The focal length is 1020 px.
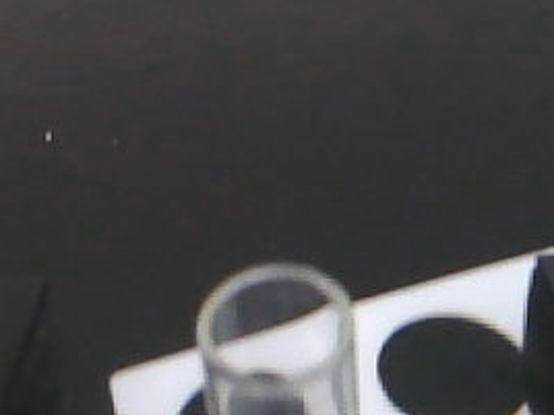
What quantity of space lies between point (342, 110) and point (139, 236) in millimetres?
94

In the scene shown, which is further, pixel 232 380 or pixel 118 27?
pixel 118 27

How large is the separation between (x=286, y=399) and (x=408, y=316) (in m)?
0.077

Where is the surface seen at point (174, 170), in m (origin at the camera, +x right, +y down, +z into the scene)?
(-0.035, -0.013, 0.352)

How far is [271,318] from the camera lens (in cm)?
10.8

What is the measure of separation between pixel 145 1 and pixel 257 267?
17.3cm

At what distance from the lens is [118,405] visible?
0.163 m

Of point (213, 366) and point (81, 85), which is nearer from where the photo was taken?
point (213, 366)

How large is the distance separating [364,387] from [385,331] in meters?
0.012

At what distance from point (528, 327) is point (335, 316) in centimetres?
2.5

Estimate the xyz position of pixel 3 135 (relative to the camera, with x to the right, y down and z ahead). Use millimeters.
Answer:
(-98, -26, 370)

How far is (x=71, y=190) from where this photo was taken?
34.5cm

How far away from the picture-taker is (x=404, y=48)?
40.4 cm

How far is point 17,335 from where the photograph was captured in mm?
107

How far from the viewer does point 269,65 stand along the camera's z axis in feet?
1.307

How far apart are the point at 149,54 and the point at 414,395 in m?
0.271

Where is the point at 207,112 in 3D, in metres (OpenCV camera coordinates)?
(-0.025, -0.035, 0.377)

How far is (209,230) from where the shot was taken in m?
0.329

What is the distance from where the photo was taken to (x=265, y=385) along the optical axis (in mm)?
100

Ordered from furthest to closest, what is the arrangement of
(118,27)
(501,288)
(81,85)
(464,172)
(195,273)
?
(118,27), (81,85), (464,172), (195,273), (501,288)

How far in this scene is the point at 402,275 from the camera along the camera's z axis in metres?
0.311

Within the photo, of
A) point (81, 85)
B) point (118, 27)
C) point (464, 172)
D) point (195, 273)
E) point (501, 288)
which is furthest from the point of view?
point (118, 27)

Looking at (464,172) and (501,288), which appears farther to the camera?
(464,172)
